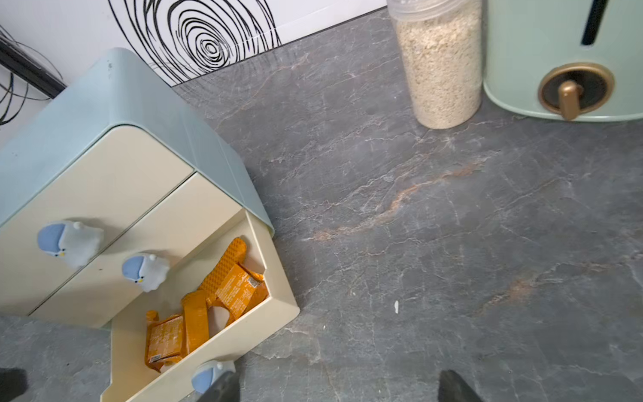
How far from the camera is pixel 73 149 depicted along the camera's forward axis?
187 millimetres

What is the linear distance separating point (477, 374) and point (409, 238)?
0.331 feet

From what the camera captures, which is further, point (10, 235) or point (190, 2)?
point (190, 2)

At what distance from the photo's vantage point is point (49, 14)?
1.976 feet

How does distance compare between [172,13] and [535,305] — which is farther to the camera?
[172,13]

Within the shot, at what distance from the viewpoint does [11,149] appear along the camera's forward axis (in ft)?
0.832

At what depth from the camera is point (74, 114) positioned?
0.221 metres

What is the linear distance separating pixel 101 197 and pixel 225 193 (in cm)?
7.9

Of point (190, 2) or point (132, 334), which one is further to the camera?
point (190, 2)

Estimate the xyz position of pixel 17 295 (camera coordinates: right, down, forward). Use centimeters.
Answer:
(-22.0, 6.5, 22.1)

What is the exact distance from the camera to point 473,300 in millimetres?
194

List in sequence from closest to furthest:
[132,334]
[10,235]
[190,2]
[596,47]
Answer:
[596,47] < [10,235] < [132,334] < [190,2]

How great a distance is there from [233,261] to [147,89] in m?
0.157

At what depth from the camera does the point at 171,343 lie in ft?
0.896

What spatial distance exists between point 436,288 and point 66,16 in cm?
79.3

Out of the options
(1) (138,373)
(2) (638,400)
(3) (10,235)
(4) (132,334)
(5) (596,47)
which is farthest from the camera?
(4) (132,334)

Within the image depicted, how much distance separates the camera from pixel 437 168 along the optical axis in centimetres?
25.6

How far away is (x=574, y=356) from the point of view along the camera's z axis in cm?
15.6

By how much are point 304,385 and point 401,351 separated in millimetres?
80

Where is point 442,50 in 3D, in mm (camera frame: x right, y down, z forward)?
(89, -102, 211)

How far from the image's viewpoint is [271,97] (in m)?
0.436

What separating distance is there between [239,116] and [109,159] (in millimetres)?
277

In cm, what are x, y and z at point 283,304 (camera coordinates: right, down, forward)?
(-2.9, 7.6, 22.4)
